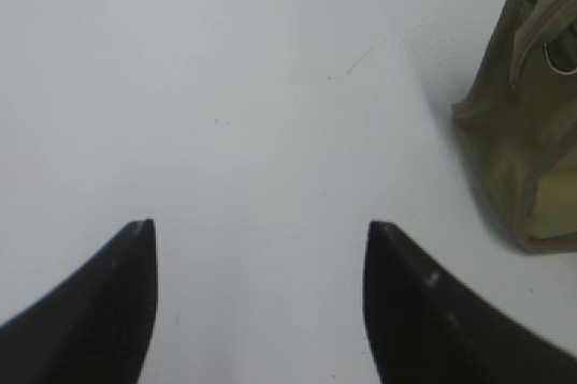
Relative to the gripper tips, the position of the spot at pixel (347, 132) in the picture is higher.
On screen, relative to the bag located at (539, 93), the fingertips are lower.
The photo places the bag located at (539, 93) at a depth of 15.3 inches.
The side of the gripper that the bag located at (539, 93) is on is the right.
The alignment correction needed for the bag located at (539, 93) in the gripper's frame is 8.1 inches right and 1.8 inches down.
